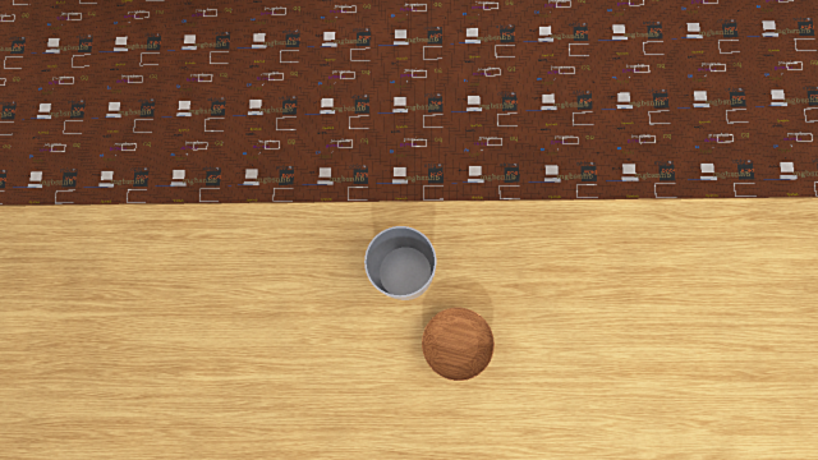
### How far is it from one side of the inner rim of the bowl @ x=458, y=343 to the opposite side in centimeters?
9.0 cm

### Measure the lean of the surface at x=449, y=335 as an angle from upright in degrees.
89°

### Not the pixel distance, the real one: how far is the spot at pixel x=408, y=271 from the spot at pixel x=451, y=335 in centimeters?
10.2 cm

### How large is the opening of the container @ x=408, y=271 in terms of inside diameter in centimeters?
8.1 cm

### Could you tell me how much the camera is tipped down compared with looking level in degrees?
78°

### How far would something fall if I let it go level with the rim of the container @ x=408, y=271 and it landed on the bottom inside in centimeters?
10.3 cm

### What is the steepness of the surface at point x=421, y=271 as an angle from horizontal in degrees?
0°

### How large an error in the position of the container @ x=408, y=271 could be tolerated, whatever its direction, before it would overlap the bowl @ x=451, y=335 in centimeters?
3.2 cm

